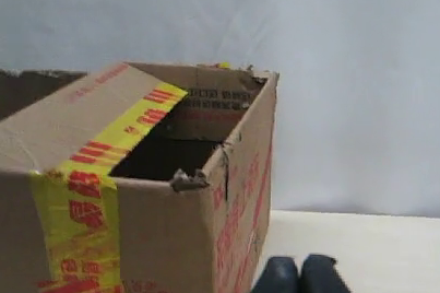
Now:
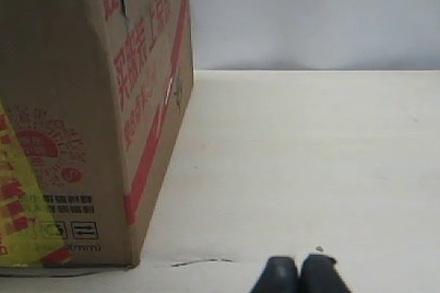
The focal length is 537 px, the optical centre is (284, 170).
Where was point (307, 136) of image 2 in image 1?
[374, 287]
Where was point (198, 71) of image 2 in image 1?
[273, 212]
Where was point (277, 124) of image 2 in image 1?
[346, 272]
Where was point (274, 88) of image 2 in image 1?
[343, 232]
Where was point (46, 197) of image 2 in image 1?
out of view
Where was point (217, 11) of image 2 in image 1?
[295, 159]
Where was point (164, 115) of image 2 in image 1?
[245, 267]
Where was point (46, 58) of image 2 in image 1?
[163, 244]
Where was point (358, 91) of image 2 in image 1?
[424, 240]
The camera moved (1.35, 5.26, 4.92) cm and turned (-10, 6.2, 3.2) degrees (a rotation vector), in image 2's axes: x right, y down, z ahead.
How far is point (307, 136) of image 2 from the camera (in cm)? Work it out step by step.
Match in image 1: (374, 287)
Lens distortion: small
Without the rotation = (374, 287) rotated by (10, -6.2, -3.2) degrees = (317, 187)
Shift in y = 187 - 136 = 51 px
Pixels from centre = 187 - 170 = 17 px
Depth = (focal length × move down - pixels from centre × move ahead) / shift = (537 × 5.26 - 17 × 4.92) / 51 = (2824.62 - 83.64) / 51 = 2740.98 / 51 = 53.7 cm
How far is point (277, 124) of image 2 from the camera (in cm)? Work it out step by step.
Match in image 1: (346, 272)
Lens distortion: small
Without the rotation = (346, 272) rotated by (10, -6.2, -3.2) degrees = (290, 175)
Shift in y = 175 - 124 = 51 px
Pixels from centre = 175 - 170 = 5 px
Depth = (focal length × move down - pixels from centre × move ahead) / shift = (537 × 5.26 - 5 × 4.92) / 51 = (2824.62 - 24.6) / 51 = 2800.02 / 51 = 54.9 cm
